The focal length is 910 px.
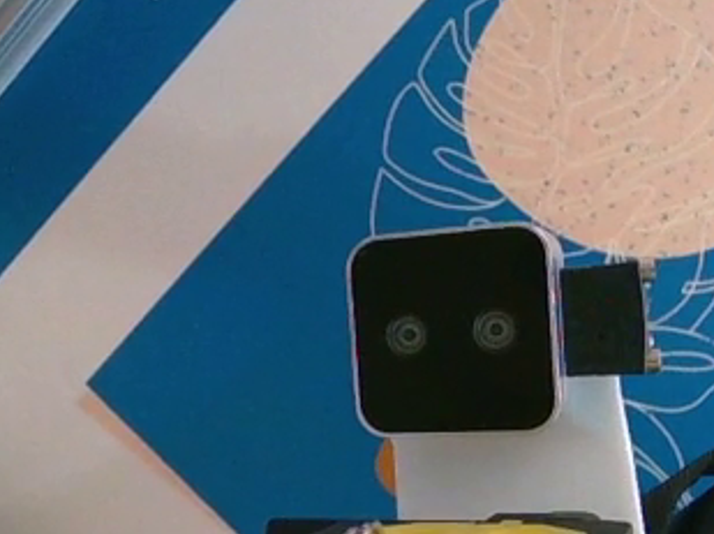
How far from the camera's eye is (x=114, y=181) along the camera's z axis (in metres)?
0.71

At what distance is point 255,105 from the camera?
701mm

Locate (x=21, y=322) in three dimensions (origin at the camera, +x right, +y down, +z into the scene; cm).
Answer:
(-26.4, 4.4, 70.3)

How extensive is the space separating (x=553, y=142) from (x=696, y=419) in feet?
0.73

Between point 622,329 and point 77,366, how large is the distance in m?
0.59

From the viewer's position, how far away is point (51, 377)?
696 mm

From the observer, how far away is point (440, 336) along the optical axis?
0.19m

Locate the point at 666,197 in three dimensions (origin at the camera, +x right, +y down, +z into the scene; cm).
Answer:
(21.9, -4.8, 66.2)

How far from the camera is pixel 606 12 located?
0.68 meters

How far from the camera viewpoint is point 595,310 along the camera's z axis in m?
0.18

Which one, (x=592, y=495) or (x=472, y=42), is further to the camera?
(x=472, y=42)

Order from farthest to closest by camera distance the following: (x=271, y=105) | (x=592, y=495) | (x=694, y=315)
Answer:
(x=271, y=105) → (x=694, y=315) → (x=592, y=495)

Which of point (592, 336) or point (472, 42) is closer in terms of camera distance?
point (592, 336)

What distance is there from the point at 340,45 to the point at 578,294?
548 millimetres

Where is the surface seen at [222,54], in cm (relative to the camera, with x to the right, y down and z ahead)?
(-10.3, -16.1, 70.8)

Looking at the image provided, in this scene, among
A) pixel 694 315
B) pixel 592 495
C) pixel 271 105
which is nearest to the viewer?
pixel 592 495

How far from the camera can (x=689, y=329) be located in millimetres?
650

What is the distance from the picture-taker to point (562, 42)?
682 millimetres

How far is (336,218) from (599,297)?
20.10 inches

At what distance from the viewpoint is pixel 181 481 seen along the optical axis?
676 millimetres

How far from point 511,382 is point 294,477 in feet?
1.67

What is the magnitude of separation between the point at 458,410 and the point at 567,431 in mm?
22

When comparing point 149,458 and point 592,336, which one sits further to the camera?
point 149,458
